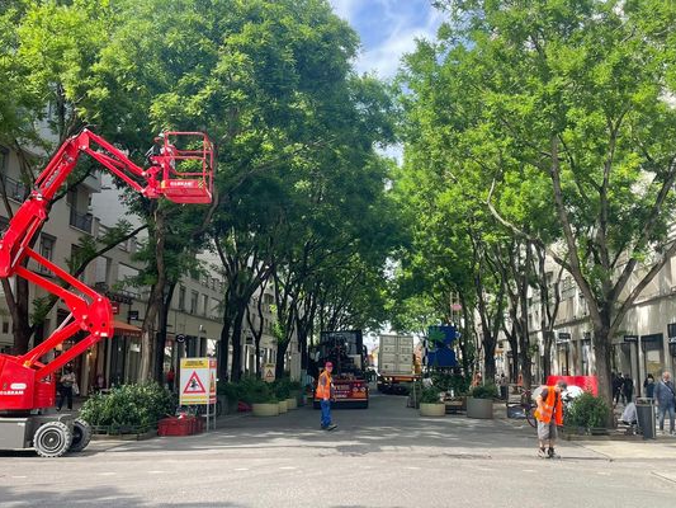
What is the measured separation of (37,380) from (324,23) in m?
11.5

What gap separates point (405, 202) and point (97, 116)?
16608mm

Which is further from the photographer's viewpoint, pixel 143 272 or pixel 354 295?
pixel 354 295

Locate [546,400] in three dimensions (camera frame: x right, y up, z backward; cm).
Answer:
(434, -306, -1442)

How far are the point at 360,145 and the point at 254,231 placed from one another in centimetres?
786

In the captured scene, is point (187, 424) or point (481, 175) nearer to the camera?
point (187, 424)

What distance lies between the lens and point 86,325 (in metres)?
14.1

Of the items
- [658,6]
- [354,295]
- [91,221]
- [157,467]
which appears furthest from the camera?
[354,295]

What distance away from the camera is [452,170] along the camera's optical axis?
22596 millimetres

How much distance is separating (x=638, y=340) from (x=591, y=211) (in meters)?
16.3

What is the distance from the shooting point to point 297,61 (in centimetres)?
1807

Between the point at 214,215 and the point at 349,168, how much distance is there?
4.52m

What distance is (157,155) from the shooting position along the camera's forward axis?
1392 cm

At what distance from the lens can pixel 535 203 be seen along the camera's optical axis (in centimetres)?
2073

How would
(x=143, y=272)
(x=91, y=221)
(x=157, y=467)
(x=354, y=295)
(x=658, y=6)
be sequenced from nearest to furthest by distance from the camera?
1. (x=157, y=467)
2. (x=658, y=6)
3. (x=143, y=272)
4. (x=91, y=221)
5. (x=354, y=295)

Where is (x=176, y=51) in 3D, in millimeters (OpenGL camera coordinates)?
(-4015, 5043, -17169)

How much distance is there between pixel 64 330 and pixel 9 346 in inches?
570

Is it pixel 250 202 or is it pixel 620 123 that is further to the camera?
pixel 250 202

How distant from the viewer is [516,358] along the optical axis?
34072 millimetres

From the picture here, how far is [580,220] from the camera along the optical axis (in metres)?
23.4

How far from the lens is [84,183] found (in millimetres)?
32539

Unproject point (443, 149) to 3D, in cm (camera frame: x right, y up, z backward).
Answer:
(319, 318, -2094)

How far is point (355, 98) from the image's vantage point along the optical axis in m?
20.4
